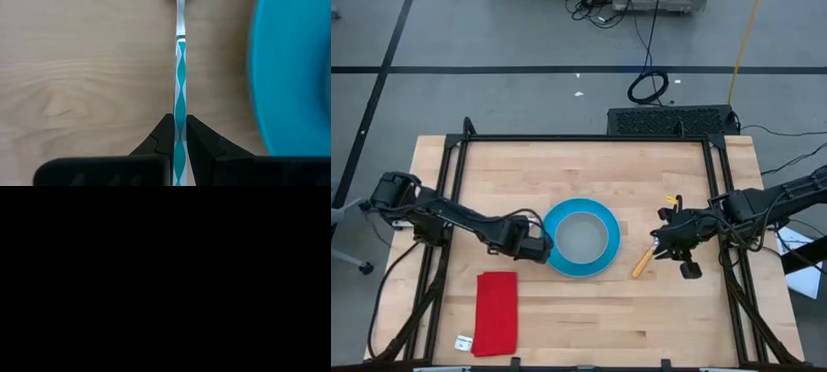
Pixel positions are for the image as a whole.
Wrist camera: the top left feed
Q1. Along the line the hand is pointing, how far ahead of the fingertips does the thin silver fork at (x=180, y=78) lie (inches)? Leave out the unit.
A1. 0.5

